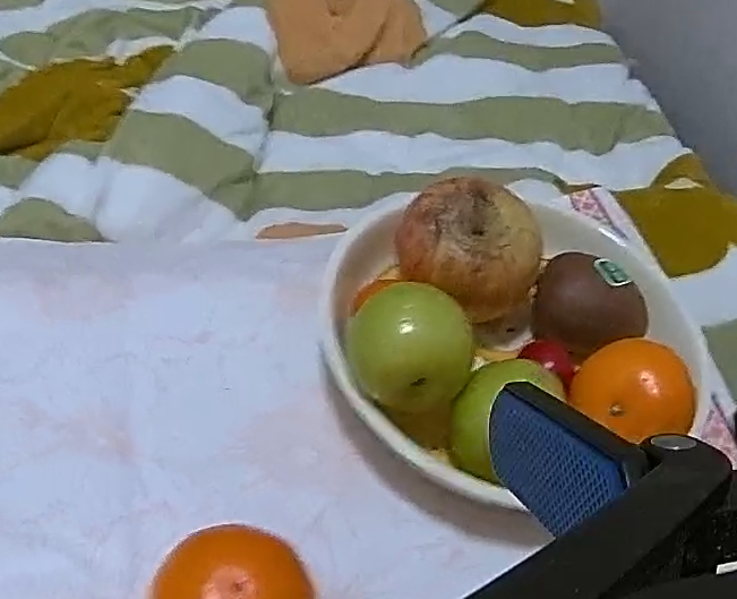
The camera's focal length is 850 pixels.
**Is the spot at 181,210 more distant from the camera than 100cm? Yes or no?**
No.

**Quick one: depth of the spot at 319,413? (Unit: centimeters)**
39.1

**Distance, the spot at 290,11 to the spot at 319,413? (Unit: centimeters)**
65.7

